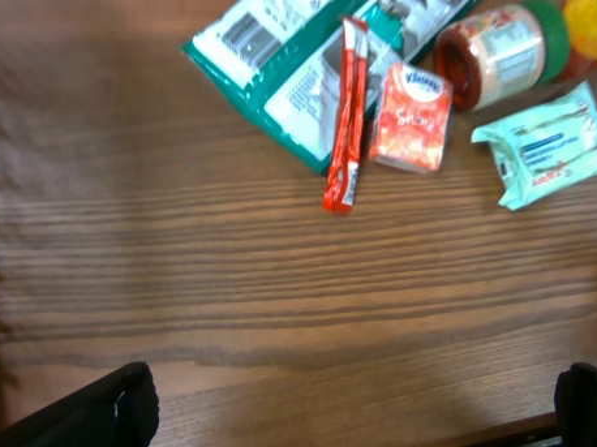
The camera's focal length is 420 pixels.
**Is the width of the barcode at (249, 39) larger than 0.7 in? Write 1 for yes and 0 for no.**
1

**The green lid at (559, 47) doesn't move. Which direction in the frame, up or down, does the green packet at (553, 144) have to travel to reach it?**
up

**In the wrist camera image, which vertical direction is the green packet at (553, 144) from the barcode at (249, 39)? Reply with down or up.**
down

